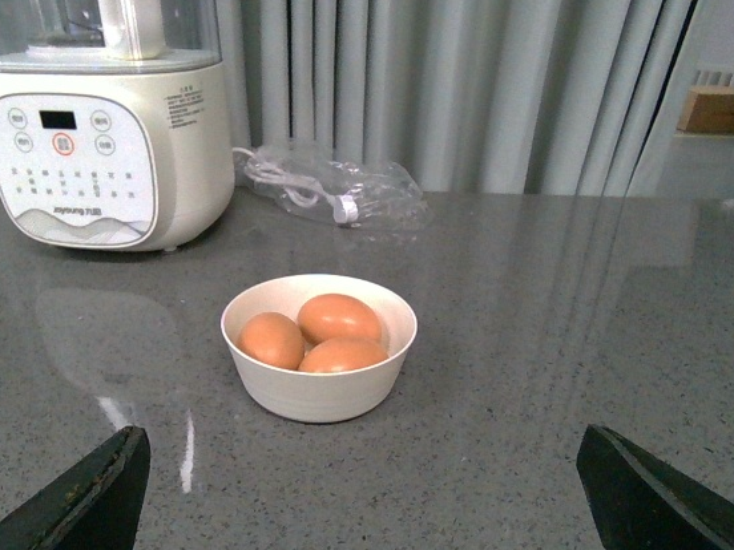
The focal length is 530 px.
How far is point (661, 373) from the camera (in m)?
0.361
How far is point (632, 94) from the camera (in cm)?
64.8
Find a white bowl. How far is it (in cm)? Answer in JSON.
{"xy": [302, 396], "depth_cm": 29.2}
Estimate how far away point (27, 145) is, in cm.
44.5
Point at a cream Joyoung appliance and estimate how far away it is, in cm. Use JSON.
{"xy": [107, 126], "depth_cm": 43.1}
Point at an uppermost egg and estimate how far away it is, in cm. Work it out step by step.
Location: (329, 315)
Endpoints: (297, 320), (376, 317)
Size in the image = sqrt((376 - 297)**2 + (320 - 317)**2) = 79 px
Physical size ~ 5.3 cm
Depth = focal length * physical size / size in the image = 530 * 5.3 / 79 = 35.6 cm
